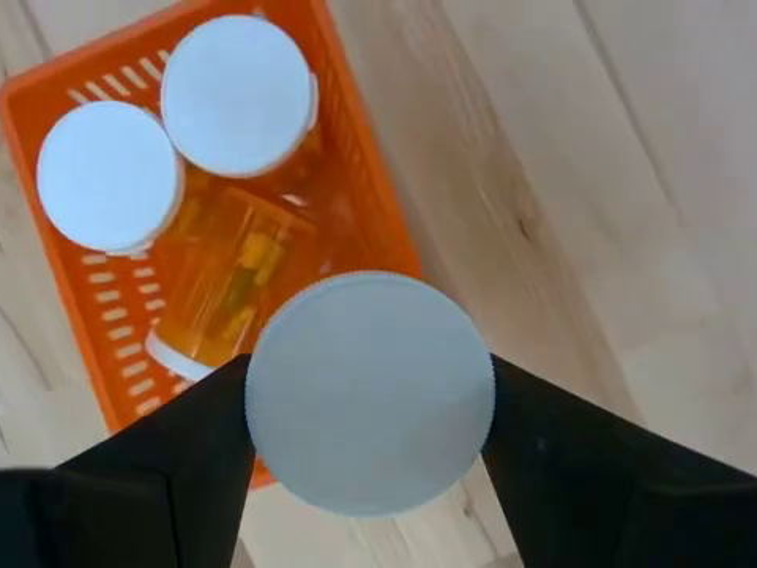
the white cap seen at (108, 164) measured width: 4.5 cm
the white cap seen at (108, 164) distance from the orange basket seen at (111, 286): 5.4 cm
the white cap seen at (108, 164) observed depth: 15.2 cm
